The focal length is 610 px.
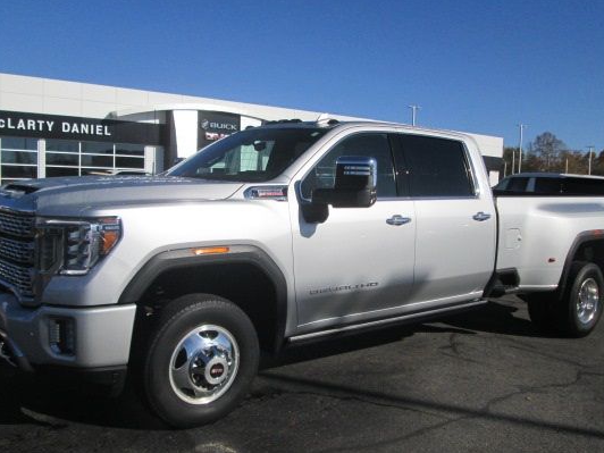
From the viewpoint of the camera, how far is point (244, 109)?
131 ft

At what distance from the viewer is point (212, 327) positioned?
149 inches

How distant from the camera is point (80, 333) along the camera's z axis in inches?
129

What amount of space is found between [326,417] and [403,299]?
130 centimetres

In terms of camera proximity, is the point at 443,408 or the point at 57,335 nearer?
the point at 57,335

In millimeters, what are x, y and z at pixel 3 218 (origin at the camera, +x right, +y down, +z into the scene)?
(-1893, -50, 3906)

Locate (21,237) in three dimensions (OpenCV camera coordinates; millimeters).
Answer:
(-1687, 68, 3690)

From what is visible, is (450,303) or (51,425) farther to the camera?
(450,303)

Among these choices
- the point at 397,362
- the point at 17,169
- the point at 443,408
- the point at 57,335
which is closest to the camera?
the point at 57,335

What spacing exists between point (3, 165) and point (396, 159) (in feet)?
101

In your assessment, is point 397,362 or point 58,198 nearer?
point 58,198

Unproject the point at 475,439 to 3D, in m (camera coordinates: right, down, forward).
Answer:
(1.09, 1.35, 3.86)

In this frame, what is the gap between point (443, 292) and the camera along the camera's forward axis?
535 cm

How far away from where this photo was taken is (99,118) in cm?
3404

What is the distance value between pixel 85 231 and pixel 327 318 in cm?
191

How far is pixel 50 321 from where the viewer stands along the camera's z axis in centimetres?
336

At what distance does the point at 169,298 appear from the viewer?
3.93m

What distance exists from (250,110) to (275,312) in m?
37.2

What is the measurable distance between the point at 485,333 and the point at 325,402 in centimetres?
288

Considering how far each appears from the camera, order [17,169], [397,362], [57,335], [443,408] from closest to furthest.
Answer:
[57,335], [443,408], [397,362], [17,169]

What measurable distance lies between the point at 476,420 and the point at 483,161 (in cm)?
264

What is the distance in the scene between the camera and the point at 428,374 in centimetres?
511

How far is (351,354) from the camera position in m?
5.56
